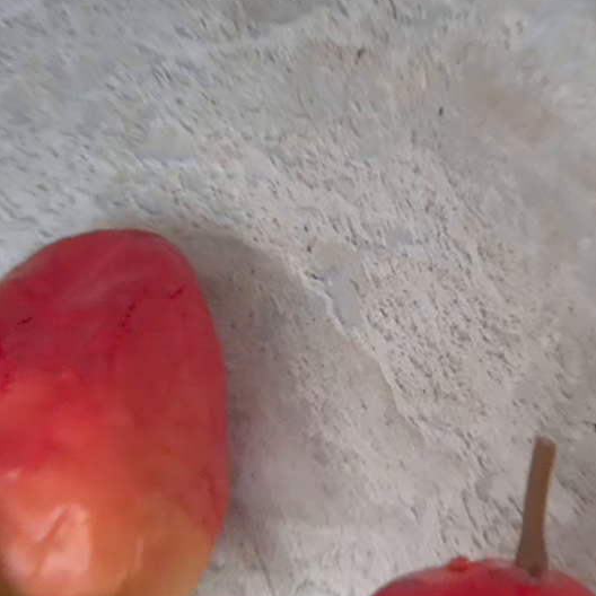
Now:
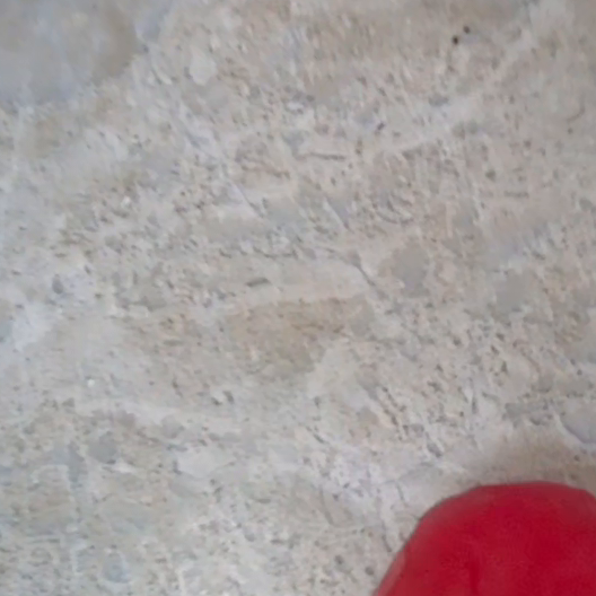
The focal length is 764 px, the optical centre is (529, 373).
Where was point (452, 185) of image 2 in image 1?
[42, 42]
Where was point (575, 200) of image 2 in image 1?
[134, 46]
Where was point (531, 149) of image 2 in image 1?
[100, 12]
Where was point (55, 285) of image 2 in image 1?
out of view
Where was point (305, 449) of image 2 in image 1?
out of view
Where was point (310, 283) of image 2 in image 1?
out of view
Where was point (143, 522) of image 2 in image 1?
out of view
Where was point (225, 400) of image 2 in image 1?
out of view
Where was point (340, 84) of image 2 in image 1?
out of view
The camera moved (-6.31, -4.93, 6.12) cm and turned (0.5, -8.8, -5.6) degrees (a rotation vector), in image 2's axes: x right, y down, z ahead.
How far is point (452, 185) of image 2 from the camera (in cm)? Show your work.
Same point in image 1: (42, 42)
Lens distortion: small, but non-square pixels can throw off triangulation
Depth by eye ≈ 13.0 cm
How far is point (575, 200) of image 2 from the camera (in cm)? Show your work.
Same point in image 1: (134, 46)
Lens distortion: small, but non-square pixels can throw off triangulation
Depth by eye ≈ 12.6 cm
